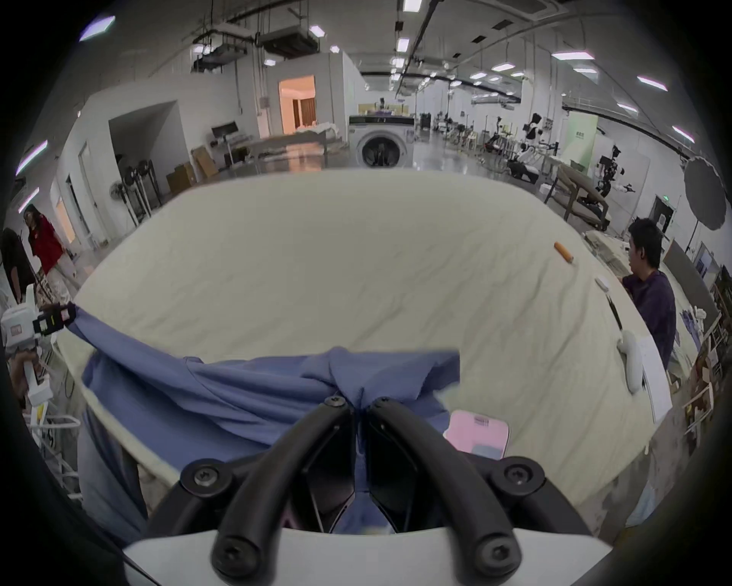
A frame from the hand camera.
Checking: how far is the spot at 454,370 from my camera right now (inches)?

Depth: 9.0 inches.

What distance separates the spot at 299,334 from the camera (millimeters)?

The spot at 299,334 sits about 288 millimeters away.

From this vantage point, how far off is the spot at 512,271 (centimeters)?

Roughly 37.5 centimeters.

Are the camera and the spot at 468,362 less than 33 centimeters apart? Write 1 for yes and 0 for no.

1

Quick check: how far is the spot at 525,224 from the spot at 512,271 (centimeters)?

The distance is about 29.8 centimeters.

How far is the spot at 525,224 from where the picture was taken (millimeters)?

531 millimeters from the camera.

